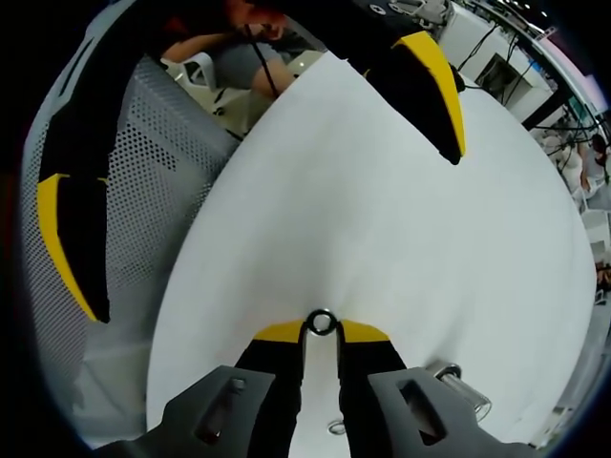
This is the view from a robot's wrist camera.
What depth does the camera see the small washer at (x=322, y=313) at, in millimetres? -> Roughly 124 millimetres.
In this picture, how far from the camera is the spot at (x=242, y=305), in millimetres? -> Roughly 125 millimetres.
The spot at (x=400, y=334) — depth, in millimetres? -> Roughly 120 millimetres.
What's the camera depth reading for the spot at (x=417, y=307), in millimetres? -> Roughly 123 millimetres.
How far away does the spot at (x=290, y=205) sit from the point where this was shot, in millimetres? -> Roughly 137 millimetres.
